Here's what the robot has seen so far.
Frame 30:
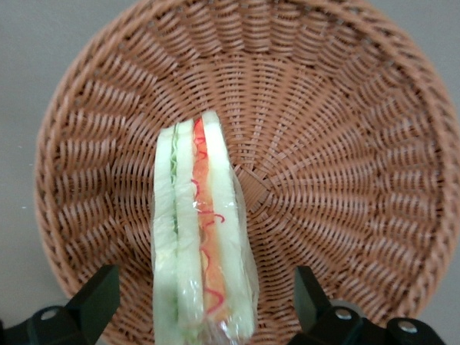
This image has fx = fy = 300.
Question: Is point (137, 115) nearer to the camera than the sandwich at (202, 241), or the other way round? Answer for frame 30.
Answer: sandwich at (202, 241)

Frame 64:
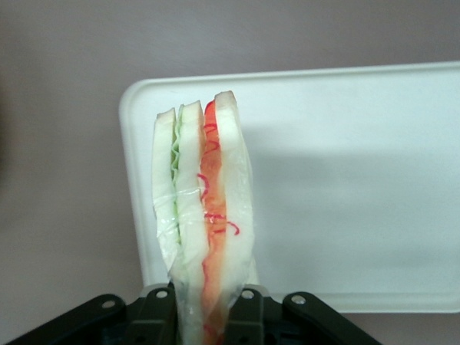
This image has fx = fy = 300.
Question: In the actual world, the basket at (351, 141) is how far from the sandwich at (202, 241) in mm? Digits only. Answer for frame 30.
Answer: 150

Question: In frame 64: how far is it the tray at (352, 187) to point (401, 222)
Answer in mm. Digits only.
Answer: 67

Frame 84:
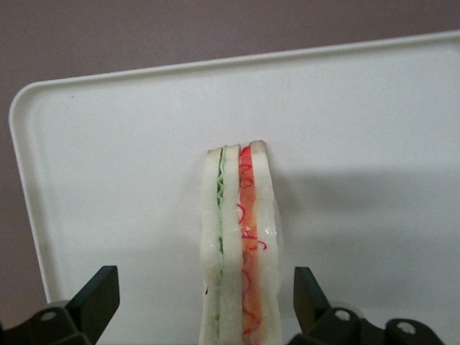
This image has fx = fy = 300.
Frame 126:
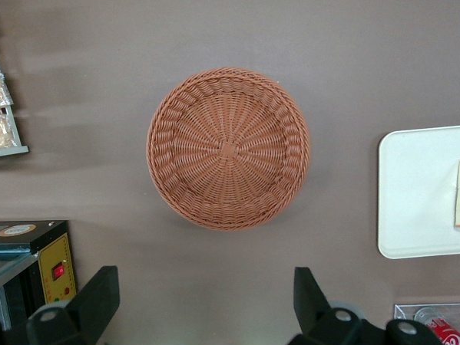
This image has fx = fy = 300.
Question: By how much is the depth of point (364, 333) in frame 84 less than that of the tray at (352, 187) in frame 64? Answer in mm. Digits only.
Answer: 209

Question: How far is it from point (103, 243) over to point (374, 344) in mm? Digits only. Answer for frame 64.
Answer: 326

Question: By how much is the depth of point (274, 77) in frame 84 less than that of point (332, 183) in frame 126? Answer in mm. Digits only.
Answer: 366

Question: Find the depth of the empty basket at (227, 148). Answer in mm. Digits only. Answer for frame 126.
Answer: 575

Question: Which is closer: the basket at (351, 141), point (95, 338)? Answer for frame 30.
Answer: point (95, 338)

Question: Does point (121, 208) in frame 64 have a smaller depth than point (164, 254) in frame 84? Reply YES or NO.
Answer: NO

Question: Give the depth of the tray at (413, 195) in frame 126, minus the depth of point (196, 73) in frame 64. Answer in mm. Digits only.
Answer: 299

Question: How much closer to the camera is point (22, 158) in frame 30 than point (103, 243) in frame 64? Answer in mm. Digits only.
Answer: 94

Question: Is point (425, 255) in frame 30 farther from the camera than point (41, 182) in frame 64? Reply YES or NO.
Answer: NO

